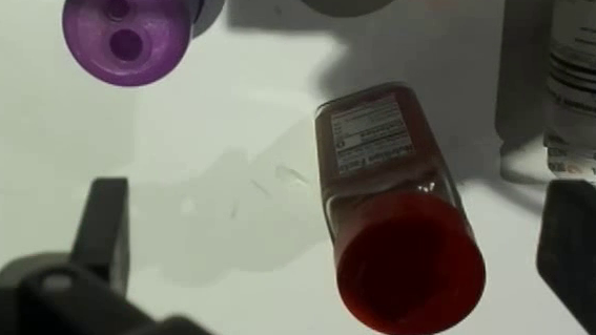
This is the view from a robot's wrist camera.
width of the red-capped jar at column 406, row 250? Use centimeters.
The real-world width of the red-capped jar at column 406, row 250 is close to 4.3 centimeters.
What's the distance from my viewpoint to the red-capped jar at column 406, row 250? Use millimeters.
The z-distance from the camera to the red-capped jar at column 406, row 250 is 233 millimeters.
